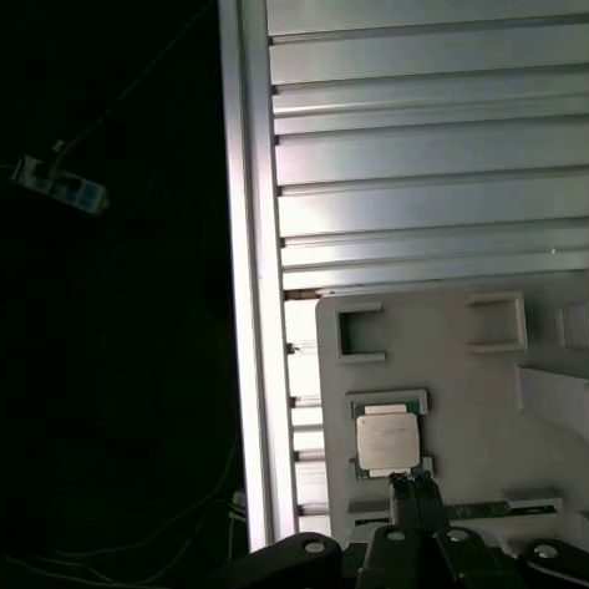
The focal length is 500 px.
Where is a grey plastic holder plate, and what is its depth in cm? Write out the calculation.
Location: (452, 341)
Opposite edges: (457, 285), (480, 501)
Size in the image = sqrt((480 - 457)^2 + (501 - 285)^2) = 217 px
Actual size: about 15.7 cm
Depth = focal length * actual size / size in the image = 500 * 15.7 / 217 = 36.2 cm
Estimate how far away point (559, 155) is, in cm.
37.1
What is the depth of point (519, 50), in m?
0.375
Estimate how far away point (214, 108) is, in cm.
120.8
